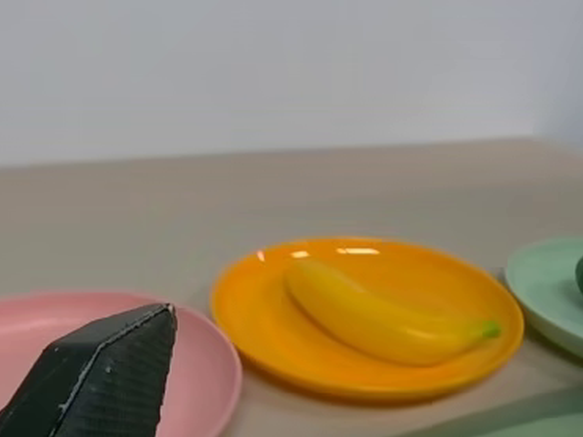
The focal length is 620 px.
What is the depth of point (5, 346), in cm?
34.1
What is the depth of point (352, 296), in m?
0.378
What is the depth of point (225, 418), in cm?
28.0
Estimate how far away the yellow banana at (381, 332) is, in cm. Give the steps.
Real size ~ 3.6 cm
Edge pixels: (373, 356), (393, 301)
Size in pixels = sqrt((393 - 373)**2 + (356 - 301)**2) = 59 px
Depth = focal length * real size / size in pixels = 620 * 3.6 / 59 = 37.8 cm
